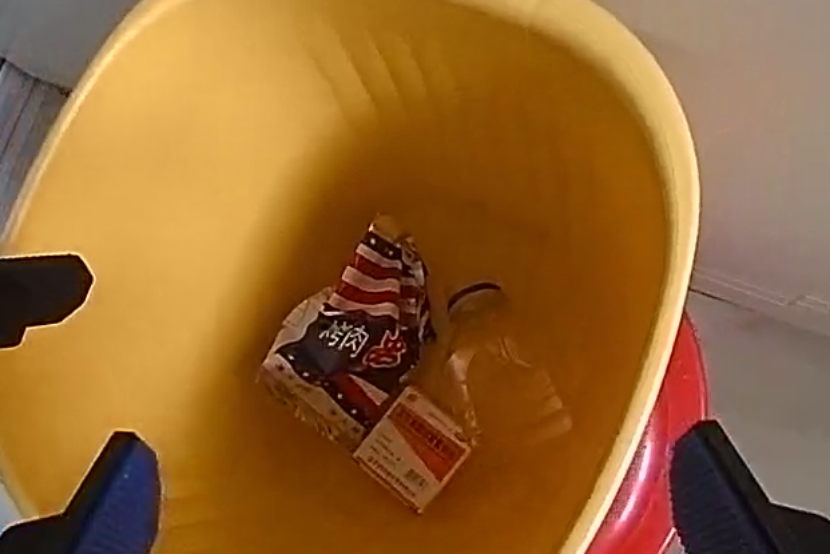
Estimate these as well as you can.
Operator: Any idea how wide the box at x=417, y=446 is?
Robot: 4.8 cm
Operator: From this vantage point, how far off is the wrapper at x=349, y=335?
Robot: 40.7 cm
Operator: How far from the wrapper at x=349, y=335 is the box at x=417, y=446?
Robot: 6.9 cm
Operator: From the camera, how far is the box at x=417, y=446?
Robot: 41.5 cm
